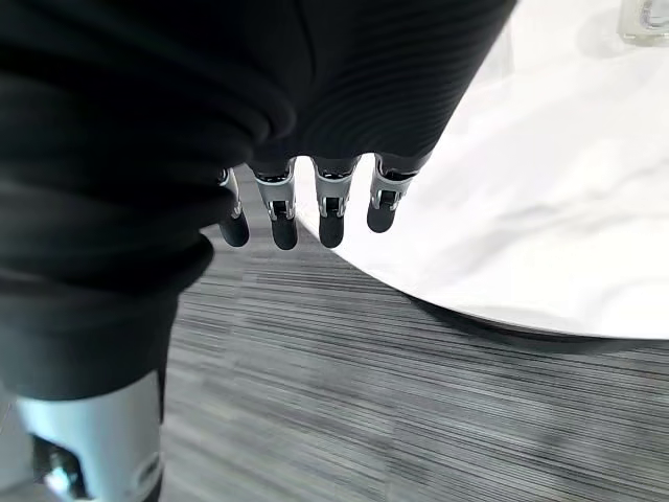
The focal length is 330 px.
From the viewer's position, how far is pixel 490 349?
58.8cm

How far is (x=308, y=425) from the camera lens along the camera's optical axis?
2.489ft

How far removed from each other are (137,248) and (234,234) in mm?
136

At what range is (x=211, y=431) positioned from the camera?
0.901m

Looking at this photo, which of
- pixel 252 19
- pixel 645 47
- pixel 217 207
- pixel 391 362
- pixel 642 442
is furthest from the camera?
pixel 391 362

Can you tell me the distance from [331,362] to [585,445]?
1.502 ft

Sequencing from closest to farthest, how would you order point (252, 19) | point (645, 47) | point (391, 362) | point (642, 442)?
point (252, 19)
point (645, 47)
point (642, 442)
point (391, 362)

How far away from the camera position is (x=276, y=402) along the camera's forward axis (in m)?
0.818

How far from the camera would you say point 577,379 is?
0.517 metres

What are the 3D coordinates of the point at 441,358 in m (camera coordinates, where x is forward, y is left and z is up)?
(0.627, -0.233, -0.173)

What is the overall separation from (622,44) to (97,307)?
36.1 centimetres

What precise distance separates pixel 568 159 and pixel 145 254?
29.8 cm

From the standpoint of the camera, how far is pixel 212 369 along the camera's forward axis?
0.937 m

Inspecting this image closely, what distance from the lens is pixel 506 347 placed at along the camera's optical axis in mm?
576

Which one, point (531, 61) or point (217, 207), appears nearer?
point (217, 207)

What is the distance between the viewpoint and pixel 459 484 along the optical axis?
1.879ft

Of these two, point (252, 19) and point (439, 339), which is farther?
point (439, 339)

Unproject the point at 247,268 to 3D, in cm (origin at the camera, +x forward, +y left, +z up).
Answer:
(94.7, 20.6, -0.3)

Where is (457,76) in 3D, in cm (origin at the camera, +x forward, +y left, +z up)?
(6.6, -2.8, 3.8)

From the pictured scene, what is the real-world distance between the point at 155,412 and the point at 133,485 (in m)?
0.013

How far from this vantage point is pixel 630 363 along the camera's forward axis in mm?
487

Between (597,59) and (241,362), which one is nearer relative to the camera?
(597,59)

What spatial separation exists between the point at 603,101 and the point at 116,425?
34.2cm
